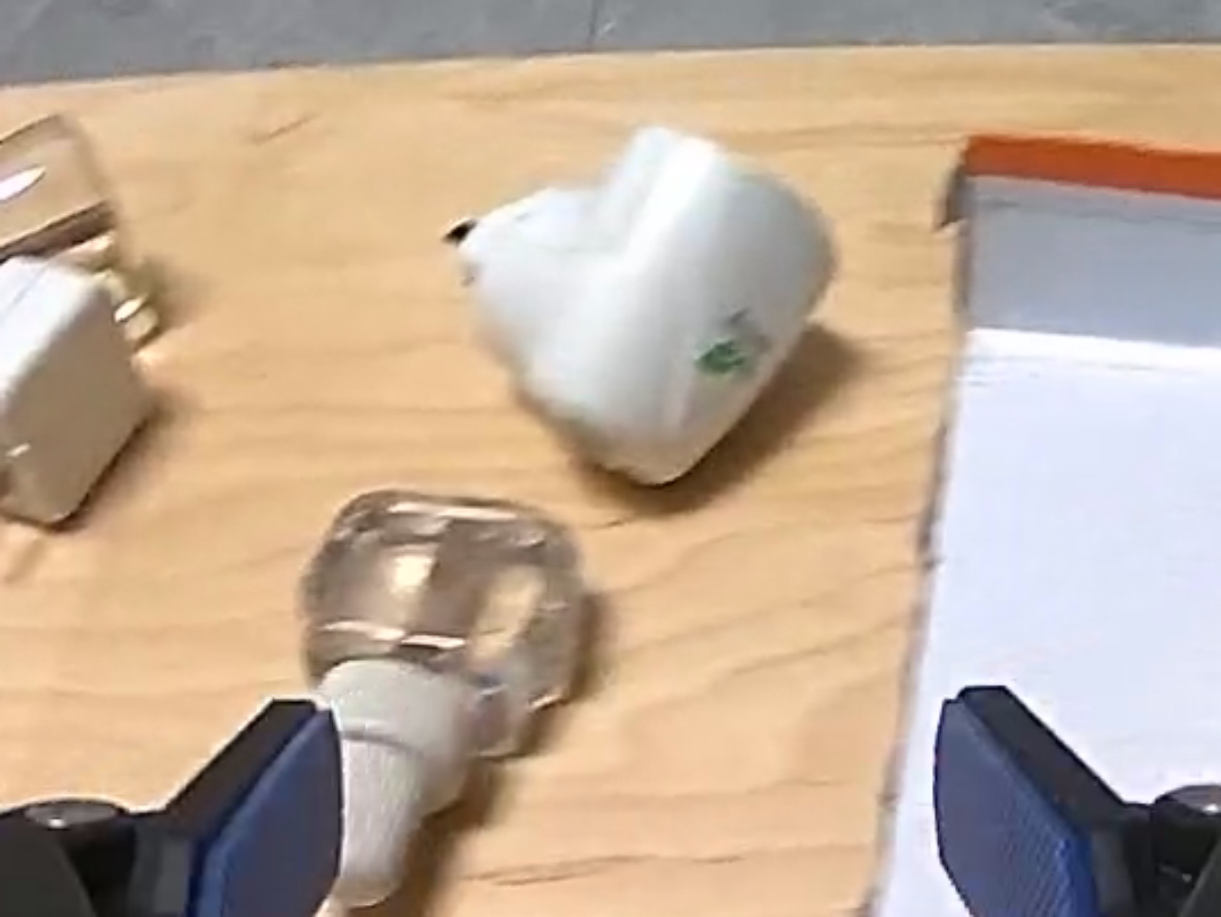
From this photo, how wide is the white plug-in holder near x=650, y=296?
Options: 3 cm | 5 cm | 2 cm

5 cm

